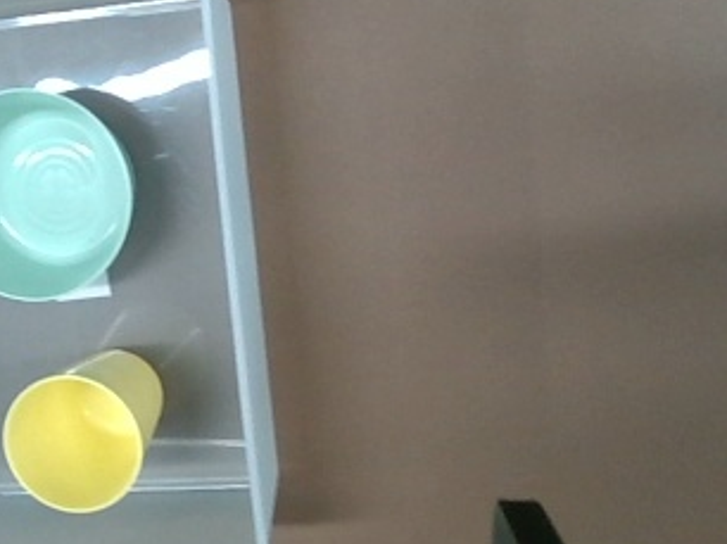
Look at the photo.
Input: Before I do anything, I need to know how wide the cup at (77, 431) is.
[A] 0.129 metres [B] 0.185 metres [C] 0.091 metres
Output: C
